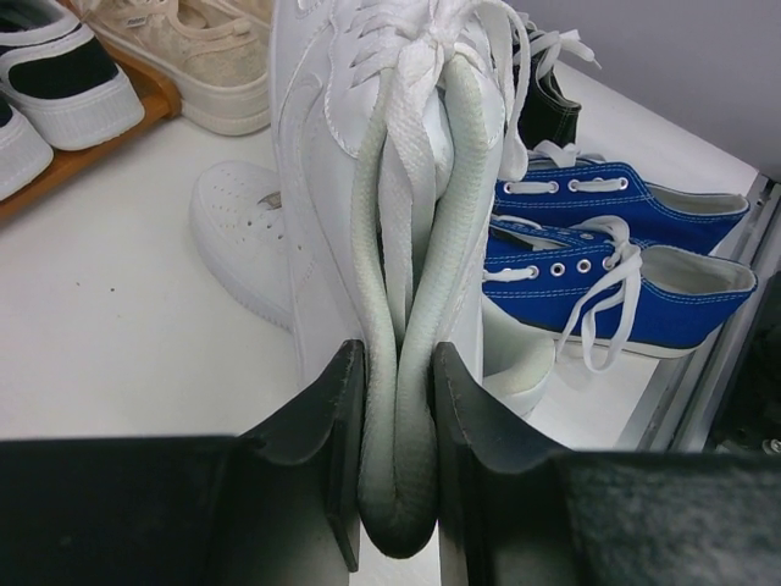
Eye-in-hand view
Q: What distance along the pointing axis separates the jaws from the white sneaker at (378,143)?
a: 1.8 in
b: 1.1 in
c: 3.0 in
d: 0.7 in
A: b: 1.1 in
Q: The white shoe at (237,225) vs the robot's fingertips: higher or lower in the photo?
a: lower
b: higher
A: b: higher
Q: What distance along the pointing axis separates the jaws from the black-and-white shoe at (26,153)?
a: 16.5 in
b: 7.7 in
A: b: 7.7 in
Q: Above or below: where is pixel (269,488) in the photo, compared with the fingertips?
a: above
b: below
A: b: below
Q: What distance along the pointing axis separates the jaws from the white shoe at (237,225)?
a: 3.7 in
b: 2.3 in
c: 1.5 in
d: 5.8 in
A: d: 5.8 in
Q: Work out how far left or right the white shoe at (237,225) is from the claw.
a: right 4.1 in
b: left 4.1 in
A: b: left 4.1 in
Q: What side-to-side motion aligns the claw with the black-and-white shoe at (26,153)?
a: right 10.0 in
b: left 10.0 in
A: b: left 10.0 in
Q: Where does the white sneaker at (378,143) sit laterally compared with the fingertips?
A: Left 0.2 in
